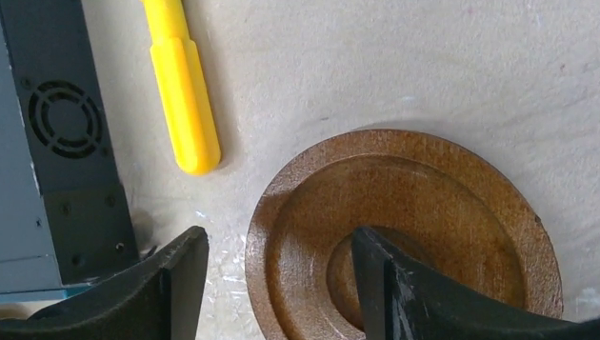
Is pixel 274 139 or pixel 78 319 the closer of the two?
pixel 78 319

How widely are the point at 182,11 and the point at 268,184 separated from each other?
8.0 cm

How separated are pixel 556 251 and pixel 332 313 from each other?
0.08m

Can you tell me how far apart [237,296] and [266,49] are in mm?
108

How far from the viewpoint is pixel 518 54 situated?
0.427 feet

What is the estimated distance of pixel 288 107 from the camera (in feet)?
0.54

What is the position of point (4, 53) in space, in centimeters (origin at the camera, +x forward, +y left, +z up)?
(17.2, 12.6, 4.9)

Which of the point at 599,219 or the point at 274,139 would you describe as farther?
the point at 274,139

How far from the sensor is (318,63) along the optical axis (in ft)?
0.52

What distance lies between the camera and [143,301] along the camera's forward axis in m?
0.08

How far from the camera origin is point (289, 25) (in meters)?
0.16

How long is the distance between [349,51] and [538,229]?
0.281ft

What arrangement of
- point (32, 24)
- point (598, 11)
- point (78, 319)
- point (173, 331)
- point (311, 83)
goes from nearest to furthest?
point (78, 319)
point (173, 331)
point (598, 11)
point (311, 83)
point (32, 24)

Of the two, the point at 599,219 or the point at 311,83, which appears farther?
the point at 311,83

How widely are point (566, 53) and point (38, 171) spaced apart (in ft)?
0.65

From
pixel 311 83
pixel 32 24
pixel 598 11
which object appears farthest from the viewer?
pixel 32 24

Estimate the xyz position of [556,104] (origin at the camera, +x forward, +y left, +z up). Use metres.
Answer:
(0.127, -0.077, 0.020)

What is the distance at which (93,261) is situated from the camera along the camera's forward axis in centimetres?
18.3

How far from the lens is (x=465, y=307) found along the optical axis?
0.08m

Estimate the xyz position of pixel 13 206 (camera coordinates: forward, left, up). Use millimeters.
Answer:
(180, 130, -16)

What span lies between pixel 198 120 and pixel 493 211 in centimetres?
11.4

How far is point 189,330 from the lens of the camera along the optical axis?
0.12m

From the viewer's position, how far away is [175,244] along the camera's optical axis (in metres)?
0.12
